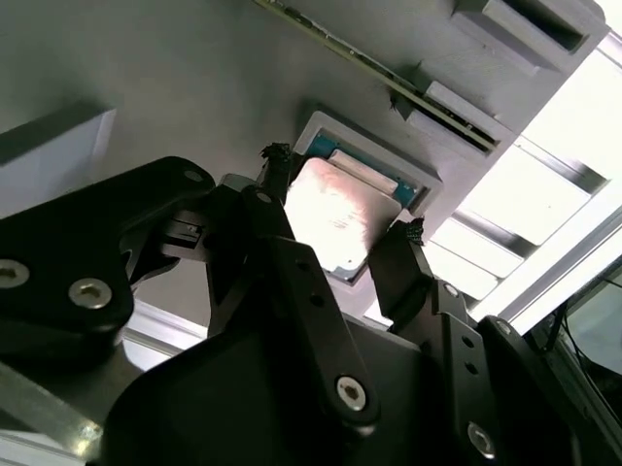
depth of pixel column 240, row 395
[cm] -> 6.2 centimetres
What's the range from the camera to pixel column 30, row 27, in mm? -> 137 millimetres
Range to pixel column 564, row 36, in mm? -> 112 millimetres
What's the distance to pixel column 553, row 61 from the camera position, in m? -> 0.113 metres
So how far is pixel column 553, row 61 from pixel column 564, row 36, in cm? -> 0.7 centimetres
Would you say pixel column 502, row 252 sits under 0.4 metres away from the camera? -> yes
